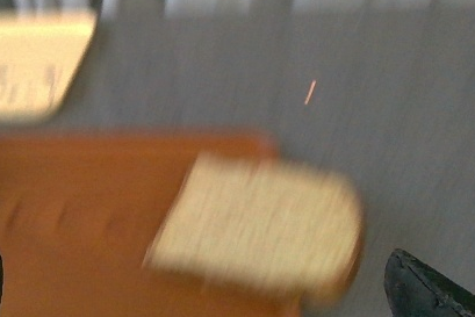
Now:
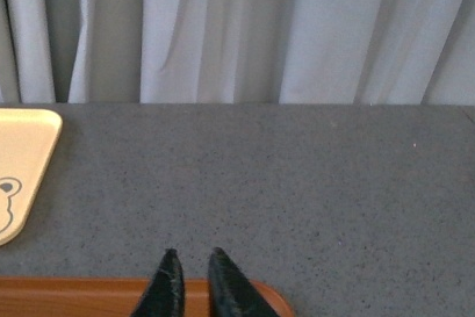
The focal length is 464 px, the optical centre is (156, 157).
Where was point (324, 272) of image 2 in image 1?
[313, 131]
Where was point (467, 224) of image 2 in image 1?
[453, 94]
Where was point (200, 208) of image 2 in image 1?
[211, 87]
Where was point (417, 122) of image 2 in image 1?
[427, 12]
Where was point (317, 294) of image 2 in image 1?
[304, 146]
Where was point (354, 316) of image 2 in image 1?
[333, 161]
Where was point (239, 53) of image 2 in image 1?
out of view
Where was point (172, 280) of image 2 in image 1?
on the gripper
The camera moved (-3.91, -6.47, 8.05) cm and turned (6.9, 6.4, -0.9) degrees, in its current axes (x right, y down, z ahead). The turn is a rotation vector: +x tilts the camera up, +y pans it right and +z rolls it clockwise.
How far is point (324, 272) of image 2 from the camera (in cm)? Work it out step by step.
In image 1: (313, 131)
Lens distortion: small
Without the rotation = (313, 131) rotated by (-6.9, -6.4, 0.9) degrees = (257, 189)
Parallax in y = 189 − 272 = -83 px
Pixels from centre = 189 − 157 = 32 px
Depth = (focal length × move down − pixels from centre × move ahead) / parallax = (464 × (-6.47) − 32 × 8.05) / (-83) = (-3002.08 − 257.6) / (-83) = -3259.68 / (-83) = 39.3 cm
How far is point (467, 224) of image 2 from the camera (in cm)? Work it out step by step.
In image 1: (453, 94)
Lens distortion: small
Without the rotation = (453, 94) rotated by (-6.9, -6.4, 0.9) degrees = (383, 156)
Parallax in x = 383 − 467 = -84 px
Pixels from centre = 383 − 156 = 227 px
Depth = (focal length × move right − pixels from centre × move ahead) / parallax = (464 × (-3.91) − 227 × 8.05) / (-84) = (-1814.24 − 1827.35) / (-84) = -3641.59 / (-84) = 43.4 cm
